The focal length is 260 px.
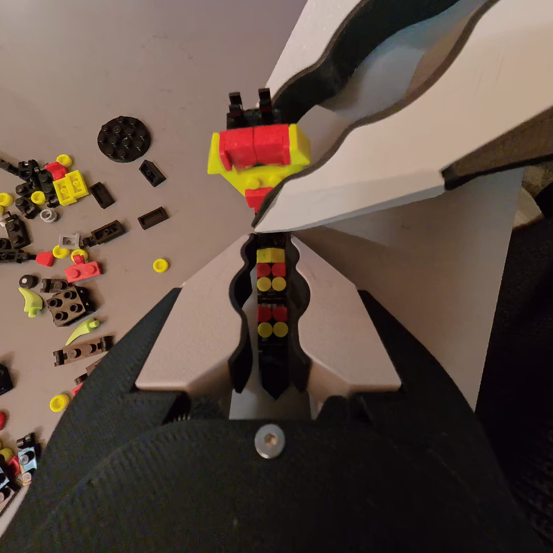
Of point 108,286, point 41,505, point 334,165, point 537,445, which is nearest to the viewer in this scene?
point 41,505

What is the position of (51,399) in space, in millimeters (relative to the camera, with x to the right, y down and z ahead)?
(-117, 64, 135)

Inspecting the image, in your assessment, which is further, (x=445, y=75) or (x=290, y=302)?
(x=290, y=302)

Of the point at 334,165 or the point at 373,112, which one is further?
the point at 373,112

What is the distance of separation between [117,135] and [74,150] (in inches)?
1.13

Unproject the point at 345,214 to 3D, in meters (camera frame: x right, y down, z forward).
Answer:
(0.022, -0.020, 0.080)

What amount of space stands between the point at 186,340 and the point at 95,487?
36mm

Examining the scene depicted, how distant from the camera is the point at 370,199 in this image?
7.1cm

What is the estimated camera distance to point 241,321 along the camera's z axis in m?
0.082

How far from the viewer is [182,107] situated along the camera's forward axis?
0.550 ft

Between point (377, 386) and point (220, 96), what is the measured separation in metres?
0.194

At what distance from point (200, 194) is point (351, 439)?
149mm

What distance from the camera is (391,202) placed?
71 millimetres

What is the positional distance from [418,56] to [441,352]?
0.459ft

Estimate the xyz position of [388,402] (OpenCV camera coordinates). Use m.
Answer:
(0.027, 0.030, 0.062)

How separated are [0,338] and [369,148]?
0.201 m

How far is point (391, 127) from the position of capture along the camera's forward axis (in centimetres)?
6.2

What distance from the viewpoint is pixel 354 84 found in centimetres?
9.2

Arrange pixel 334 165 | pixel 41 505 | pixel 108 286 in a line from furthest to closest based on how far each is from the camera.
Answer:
pixel 108 286, pixel 334 165, pixel 41 505

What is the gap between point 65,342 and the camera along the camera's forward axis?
14.0 cm

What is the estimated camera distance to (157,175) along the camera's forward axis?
0.502 feet

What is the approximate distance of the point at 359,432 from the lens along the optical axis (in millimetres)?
53

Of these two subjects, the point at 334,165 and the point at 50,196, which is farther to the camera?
the point at 50,196
